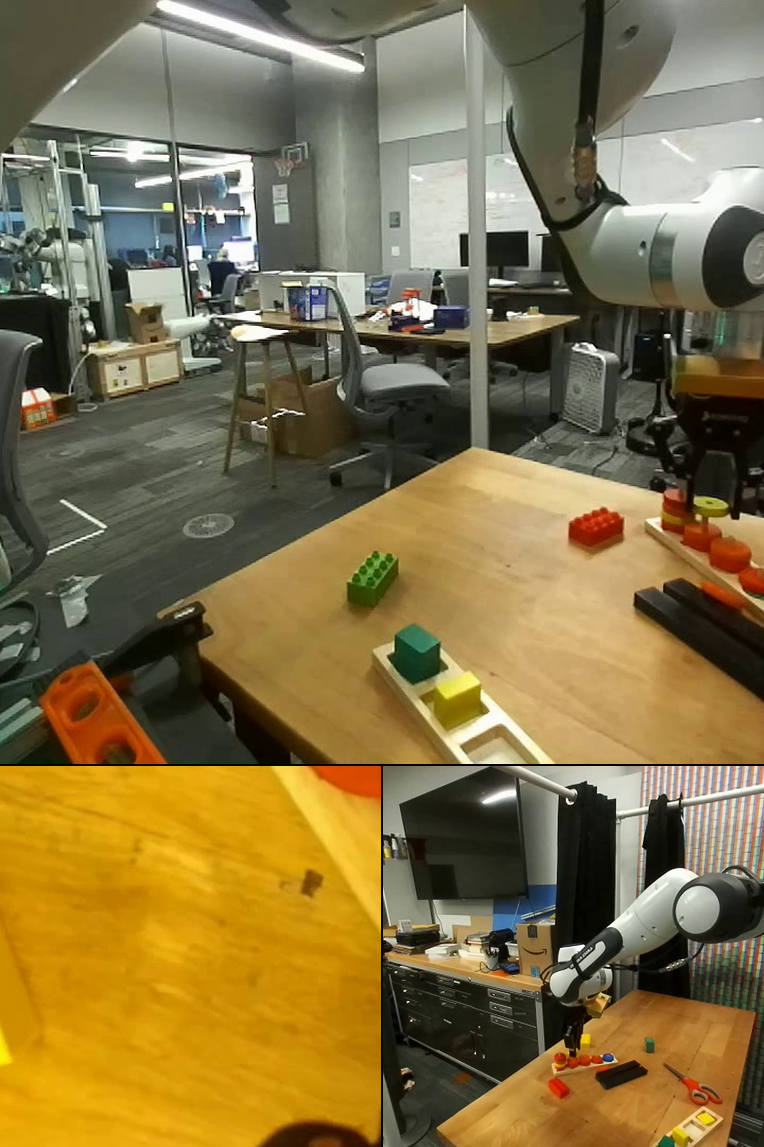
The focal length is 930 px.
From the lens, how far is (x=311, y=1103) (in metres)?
0.233

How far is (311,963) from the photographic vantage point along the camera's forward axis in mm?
221

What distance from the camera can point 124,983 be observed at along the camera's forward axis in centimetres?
23.3

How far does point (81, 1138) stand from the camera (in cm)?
25.1

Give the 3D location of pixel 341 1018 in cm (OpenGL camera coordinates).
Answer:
(3.6, -1.5, -22.4)

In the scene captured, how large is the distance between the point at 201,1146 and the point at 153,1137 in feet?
0.040

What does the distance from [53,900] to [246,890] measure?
4.5cm

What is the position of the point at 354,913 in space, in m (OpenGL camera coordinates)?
(0.037, 0.010, -0.214)

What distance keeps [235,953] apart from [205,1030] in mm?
22

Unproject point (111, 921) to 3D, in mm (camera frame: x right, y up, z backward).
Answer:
(-17, 8, -229)

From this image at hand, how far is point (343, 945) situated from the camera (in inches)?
8.55

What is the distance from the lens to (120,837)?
221mm

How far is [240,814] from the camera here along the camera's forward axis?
0.213 metres

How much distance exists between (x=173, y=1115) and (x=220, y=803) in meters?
0.081

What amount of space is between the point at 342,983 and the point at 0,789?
0.088 meters

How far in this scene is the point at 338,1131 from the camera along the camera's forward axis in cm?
12.0

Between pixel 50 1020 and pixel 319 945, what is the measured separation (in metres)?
0.069

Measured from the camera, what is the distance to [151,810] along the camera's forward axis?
218mm
